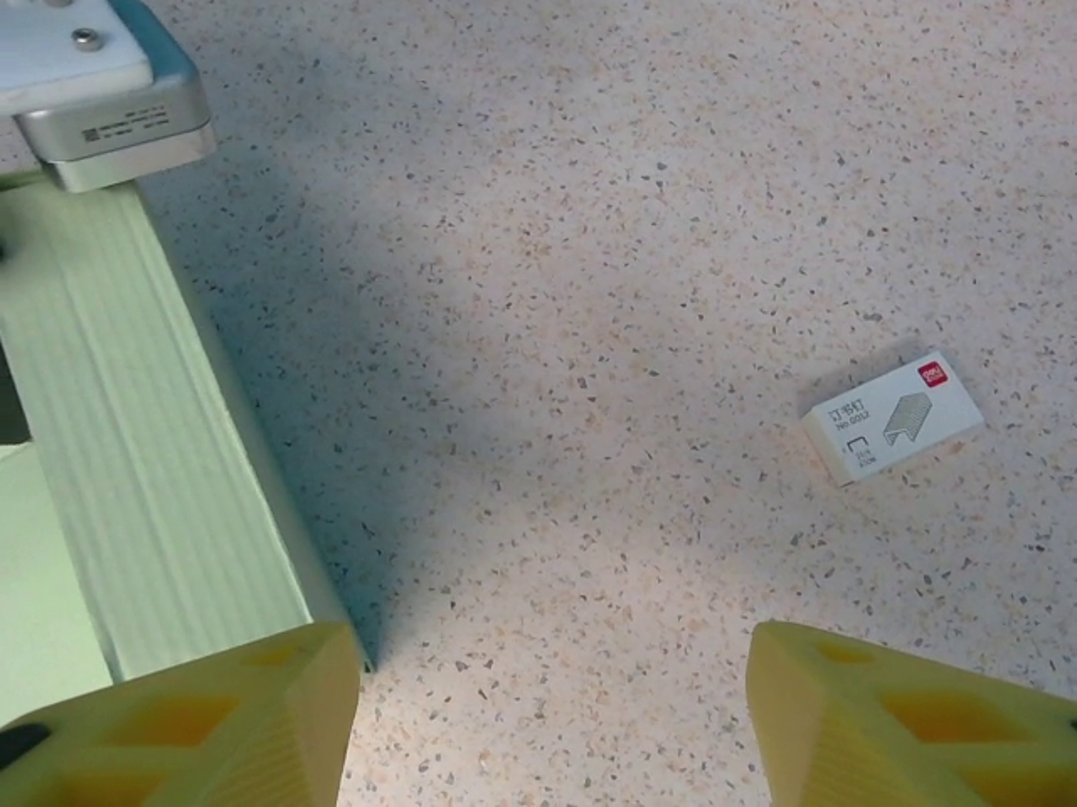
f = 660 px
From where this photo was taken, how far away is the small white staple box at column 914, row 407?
23.7 cm or so.

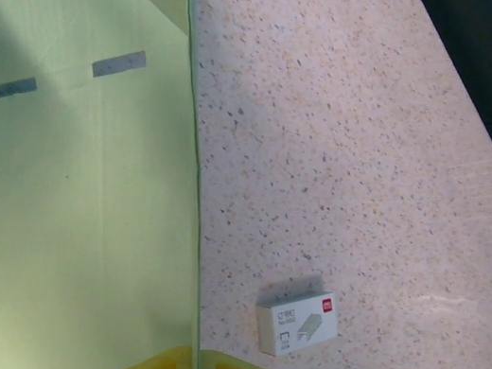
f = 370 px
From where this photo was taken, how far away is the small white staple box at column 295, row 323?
23.0 cm or so.

